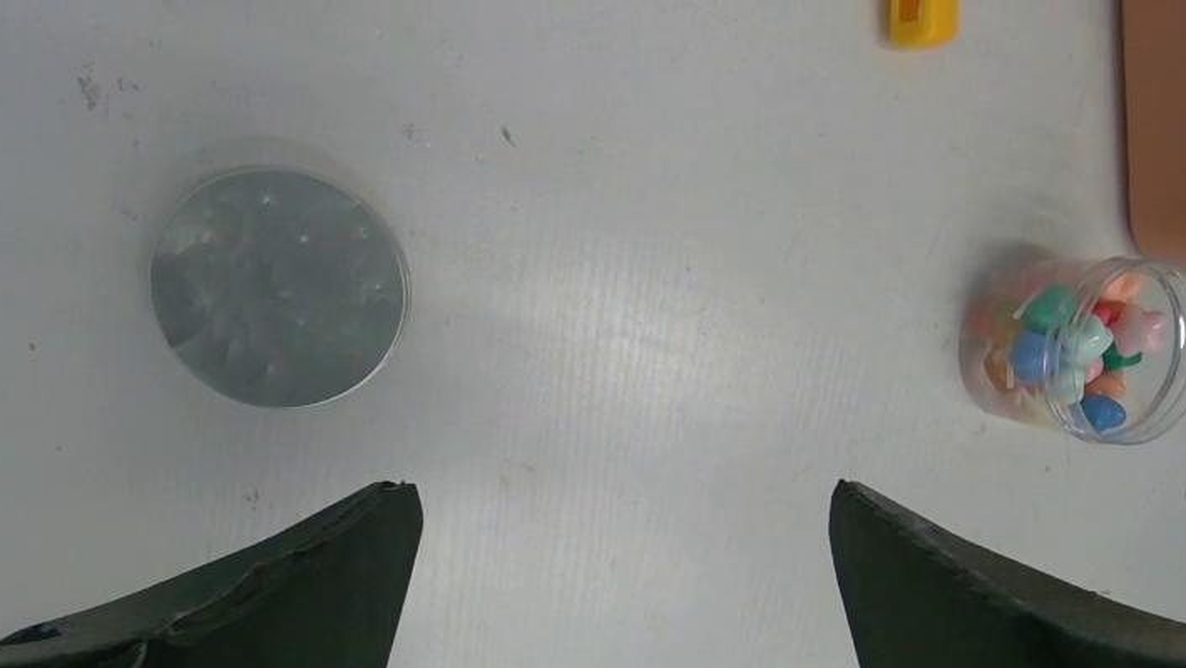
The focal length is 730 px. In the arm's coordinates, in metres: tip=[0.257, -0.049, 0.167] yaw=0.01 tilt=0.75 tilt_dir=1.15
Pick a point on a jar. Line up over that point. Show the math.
Jar: pixel (1088, 344)
Going straight down, the gripper lands at: (486, 379)
Error right in the image ≈ 0.257 m
Error up in the image ≈ 0.010 m
Image right, in the arm's axes = (cos(yaw), sin(yaw)) = (cos(0.01), sin(0.01)) = (1.000, 0.010)
Image up, in the arm's axes = (-sin(yaw), cos(yaw)) = (-0.010, 1.000)
Move = error right * image right + error up * image up = 0.257 * (1.000, 0.010) + 0.010 * (-0.010, 1.000) = (0.257, 0.013) m
New position = tip + move = (0.257, -0.049) + (0.257, 0.013) = (0.514, -0.036) m
Length of the move = sqrt(0.257^2 + 0.013^2) = 0.257 m
Lined up already (within 0.02 m)? 0.257 >= 0.02, so no
